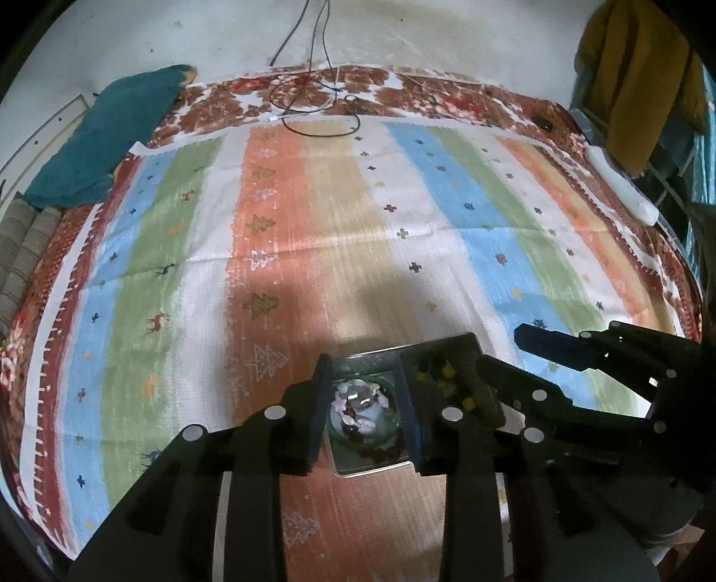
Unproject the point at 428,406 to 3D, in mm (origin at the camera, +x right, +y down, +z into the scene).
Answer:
(21, 36, 83)

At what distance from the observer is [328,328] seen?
0.29 m

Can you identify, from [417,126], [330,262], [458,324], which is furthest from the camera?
[417,126]

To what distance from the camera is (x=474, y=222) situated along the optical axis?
404mm

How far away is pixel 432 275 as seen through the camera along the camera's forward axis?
1.119 ft

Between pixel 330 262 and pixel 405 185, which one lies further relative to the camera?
pixel 405 185

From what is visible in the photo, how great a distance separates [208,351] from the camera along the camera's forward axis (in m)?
0.25

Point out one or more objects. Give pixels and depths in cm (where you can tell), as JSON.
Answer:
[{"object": "teal cloth", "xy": [107, 134]}, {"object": "metal tray", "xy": [371, 358], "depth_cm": 22.1}, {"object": "striped cloth", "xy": [313, 233], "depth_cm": 36.0}]

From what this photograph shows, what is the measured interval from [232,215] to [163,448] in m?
0.32

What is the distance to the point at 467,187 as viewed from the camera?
1.516ft

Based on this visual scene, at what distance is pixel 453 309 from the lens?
12.49 inches

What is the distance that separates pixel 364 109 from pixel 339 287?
579 millimetres

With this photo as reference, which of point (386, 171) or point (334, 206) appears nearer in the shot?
point (334, 206)

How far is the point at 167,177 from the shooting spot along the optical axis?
1.369 feet

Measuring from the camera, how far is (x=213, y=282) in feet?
0.98

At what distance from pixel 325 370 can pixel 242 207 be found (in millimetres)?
353

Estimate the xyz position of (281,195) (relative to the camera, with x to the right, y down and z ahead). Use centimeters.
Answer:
(-12.7, -15.6, 39.7)

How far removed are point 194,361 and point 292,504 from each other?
173mm
